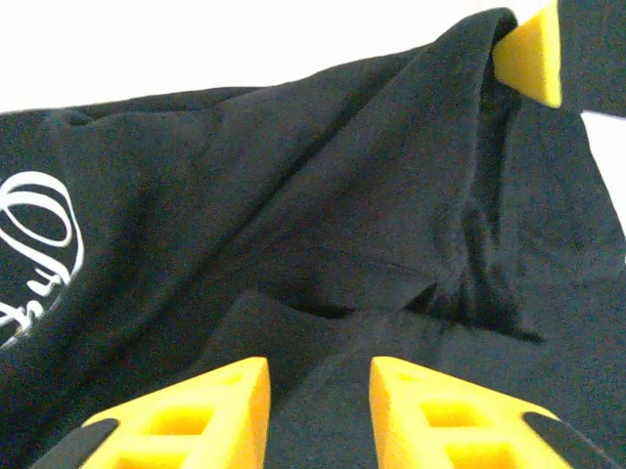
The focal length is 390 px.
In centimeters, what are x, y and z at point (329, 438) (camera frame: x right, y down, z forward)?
(0.8, 9.9, 18.5)

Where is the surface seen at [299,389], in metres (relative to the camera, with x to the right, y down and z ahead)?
(-0.007, 0.074, 0.183)

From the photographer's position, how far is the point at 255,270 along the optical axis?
0.188 metres

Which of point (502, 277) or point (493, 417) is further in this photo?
point (502, 277)

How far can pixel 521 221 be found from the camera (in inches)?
8.09

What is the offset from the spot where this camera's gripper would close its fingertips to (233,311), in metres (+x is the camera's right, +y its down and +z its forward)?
(-0.040, 0.002, 0.091)

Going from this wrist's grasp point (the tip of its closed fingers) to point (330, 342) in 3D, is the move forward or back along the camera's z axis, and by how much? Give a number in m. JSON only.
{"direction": "forward", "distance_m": 0.094}

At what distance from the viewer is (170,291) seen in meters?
0.178

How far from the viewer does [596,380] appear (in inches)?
7.67

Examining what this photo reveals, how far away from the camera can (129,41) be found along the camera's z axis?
0.686 ft

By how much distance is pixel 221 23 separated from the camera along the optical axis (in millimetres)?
214

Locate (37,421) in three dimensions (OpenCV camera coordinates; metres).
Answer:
(-0.124, 0.085, 0.172)

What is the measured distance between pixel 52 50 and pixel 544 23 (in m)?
0.234

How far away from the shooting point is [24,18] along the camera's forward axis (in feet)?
0.680

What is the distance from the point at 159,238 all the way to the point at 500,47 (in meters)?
0.174

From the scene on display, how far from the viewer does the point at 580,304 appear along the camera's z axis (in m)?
0.201

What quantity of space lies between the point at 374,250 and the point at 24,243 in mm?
166

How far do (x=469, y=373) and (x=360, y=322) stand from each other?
0.061m

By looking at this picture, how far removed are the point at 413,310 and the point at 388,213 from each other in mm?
51

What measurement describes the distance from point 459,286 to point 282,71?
0.149m

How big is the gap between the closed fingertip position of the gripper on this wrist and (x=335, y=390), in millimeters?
104

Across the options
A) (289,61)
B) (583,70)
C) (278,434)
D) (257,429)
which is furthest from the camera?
(289,61)

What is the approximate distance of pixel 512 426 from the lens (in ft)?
0.199

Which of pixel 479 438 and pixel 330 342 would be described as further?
pixel 330 342

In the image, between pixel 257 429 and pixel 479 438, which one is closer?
pixel 479 438

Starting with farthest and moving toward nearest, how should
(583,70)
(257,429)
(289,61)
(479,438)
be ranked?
(289,61) > (583,70) > (257,429) > (479,438)

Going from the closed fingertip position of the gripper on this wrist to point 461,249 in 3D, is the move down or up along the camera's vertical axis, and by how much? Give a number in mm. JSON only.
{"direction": "up", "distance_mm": 27}
